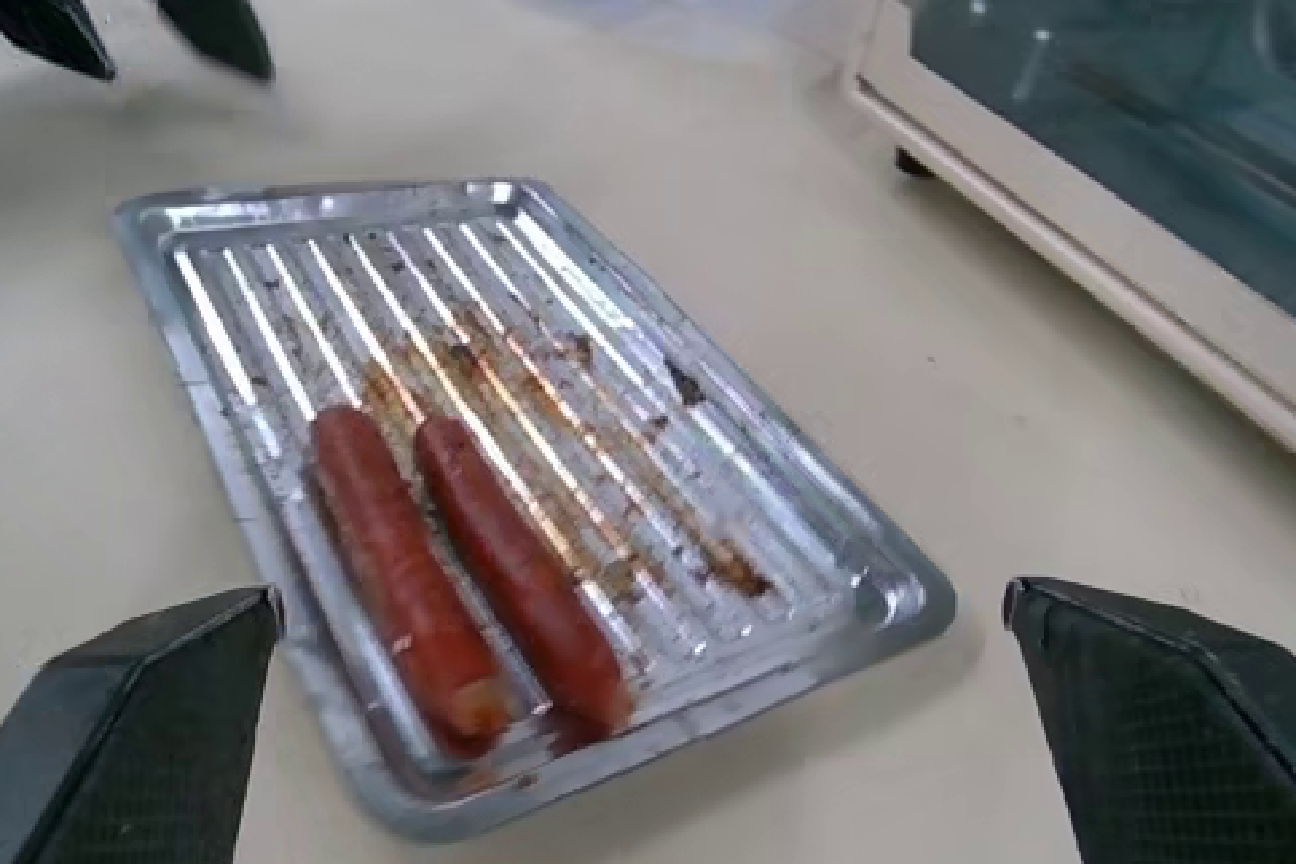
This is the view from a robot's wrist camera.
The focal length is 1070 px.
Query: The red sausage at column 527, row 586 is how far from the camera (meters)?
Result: 0.227 m
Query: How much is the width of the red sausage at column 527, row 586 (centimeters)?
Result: 1.8 cm
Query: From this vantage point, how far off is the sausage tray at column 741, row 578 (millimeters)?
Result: 259 mm
